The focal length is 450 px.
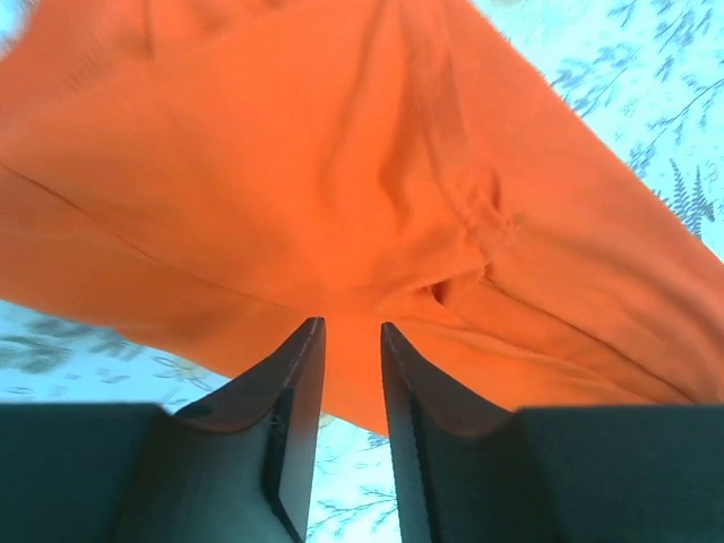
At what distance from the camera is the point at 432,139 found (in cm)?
22.2

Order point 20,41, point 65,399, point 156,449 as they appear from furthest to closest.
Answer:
1. point 65,399
2. point 20,41
3. point 156,449

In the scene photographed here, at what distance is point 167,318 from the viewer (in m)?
0.202

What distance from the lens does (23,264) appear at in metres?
0.181

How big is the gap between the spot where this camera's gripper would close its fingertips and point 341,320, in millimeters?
81

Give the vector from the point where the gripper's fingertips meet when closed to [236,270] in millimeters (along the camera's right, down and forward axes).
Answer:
(-53, -20, 58)

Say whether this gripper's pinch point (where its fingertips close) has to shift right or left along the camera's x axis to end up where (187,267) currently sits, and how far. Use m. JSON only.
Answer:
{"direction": "left", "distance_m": 0.074}

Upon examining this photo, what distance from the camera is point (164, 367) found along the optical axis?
21.2 centimetres

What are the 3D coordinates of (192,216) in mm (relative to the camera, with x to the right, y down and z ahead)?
(-71, -26, 197)

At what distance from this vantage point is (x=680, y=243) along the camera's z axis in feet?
0.918

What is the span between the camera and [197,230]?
0.199 metres

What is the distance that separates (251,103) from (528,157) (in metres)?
0.151

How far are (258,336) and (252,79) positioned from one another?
0.118 meters

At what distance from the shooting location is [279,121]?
20.4 centimetres

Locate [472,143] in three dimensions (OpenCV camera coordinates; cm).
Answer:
(6.2, -6.9, 23.1)

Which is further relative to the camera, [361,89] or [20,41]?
[361,89]

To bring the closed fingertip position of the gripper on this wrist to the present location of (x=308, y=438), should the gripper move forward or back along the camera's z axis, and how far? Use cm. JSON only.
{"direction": "back", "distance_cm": 3.7}

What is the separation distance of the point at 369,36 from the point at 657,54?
0.194 meters

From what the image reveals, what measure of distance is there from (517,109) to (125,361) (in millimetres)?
236

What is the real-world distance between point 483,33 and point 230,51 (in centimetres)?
12.6

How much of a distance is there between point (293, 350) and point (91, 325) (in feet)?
0.433

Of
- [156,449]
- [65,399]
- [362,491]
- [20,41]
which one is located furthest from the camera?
[362,491]

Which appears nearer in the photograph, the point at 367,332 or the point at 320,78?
the point at 320,78

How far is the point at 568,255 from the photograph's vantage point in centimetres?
26.0

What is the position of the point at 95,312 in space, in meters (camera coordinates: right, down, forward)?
(-0.113, 0.016, 0.192)

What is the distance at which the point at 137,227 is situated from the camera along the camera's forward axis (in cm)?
19.2

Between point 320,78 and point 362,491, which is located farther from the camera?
point 362,491
